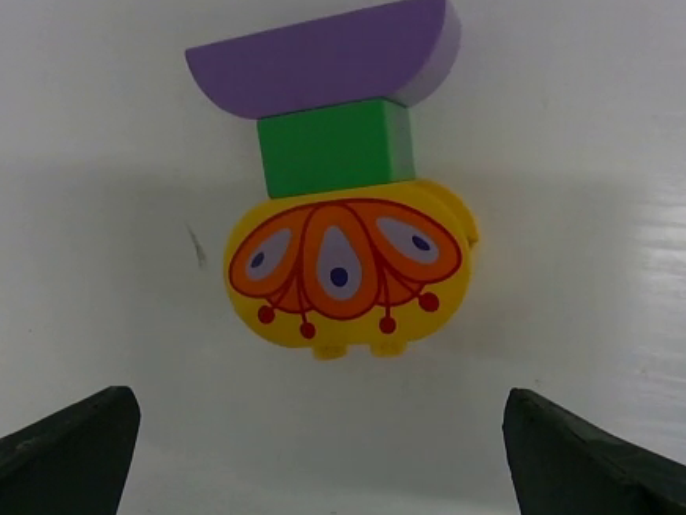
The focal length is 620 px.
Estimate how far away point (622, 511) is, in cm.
8.7
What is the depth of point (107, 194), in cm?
20.1
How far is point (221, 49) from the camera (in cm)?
14.5
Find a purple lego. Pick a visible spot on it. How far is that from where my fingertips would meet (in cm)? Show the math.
Where the fingertips would meet: pixel (316, 399), depth ~ 14.9 cm
Purple lego: pixel (390, 51), depth ~ 13.4 cm
Ahead = object depth - fingertip depth = 13.4 - 14.9 = -1.5 cm
Right of the fingertips ~ 1.7 cm
Down from the fingertips ~ -7.8 cm
Distance = sqrt(ahead**2 + right**2 + down**2) = sqrt((-1.5)**2 + 1.7**2 + (-7.8)**2) = 8.1 cm
